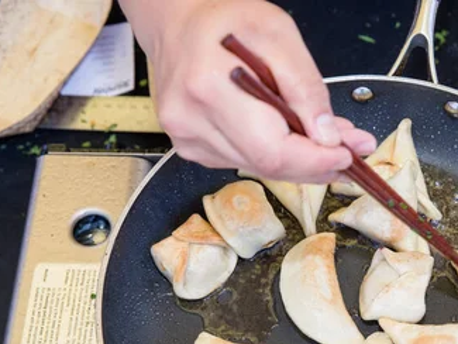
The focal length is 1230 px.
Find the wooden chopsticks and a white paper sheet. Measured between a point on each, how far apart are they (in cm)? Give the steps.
Wooden chopsticks: pixel (357, 164), depth ≈ 62.4 cm
White paper sheet: pixel (106, 65), depth ≈ 87.4 cm
Difference in the image plane ≈ 20.4 cm
Depth difference = 87.4 - 62.4 = 25.0 cm
Distance = √(difference in the image plane² + depth difference²) = √(20.4² + 25.0²) = 32.3 cm
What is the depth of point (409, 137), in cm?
77.0
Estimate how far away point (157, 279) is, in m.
0.74
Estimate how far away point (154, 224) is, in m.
0.75
